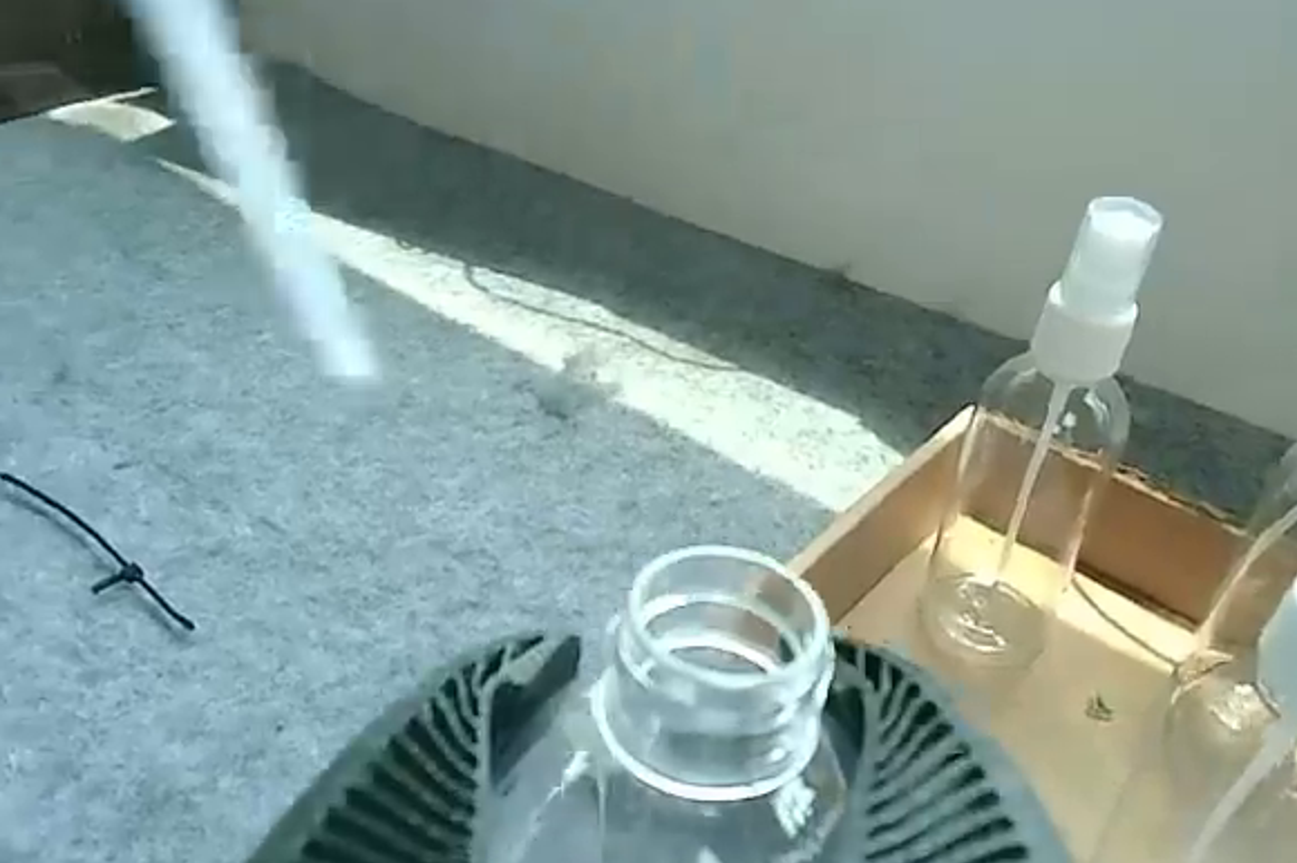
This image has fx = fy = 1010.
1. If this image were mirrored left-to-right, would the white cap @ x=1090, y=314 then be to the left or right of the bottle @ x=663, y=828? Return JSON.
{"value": "left"}
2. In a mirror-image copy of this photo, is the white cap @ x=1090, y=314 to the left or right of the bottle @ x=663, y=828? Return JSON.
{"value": "left"}
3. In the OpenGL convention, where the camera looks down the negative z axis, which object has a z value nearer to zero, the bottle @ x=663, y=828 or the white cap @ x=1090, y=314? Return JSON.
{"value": "the bottle"}
